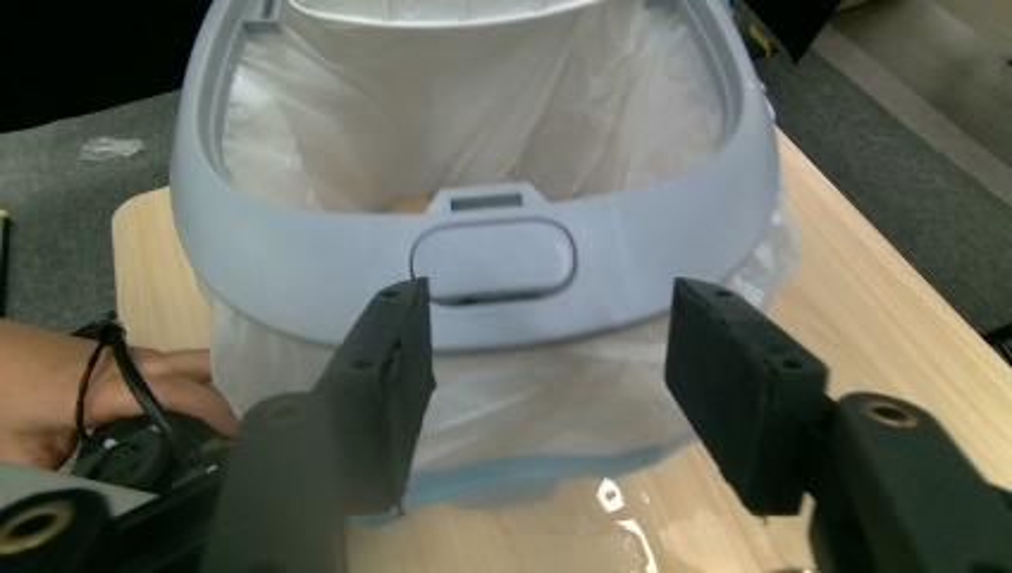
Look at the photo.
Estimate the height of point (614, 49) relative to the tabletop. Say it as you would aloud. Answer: twenty centimetres
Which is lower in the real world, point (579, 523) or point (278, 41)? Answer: point (579, 523)
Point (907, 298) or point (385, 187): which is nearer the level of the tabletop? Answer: point (907, 298)
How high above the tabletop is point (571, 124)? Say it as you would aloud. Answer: fifteen centimetres
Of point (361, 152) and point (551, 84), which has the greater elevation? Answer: point (551, 84)
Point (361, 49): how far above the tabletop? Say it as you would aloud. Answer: twenty-one centimetres
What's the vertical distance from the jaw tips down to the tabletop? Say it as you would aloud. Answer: twenty-six centimetres
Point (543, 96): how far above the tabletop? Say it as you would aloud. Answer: seventeen centimetres
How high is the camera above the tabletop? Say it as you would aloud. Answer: thirty-six centimetres
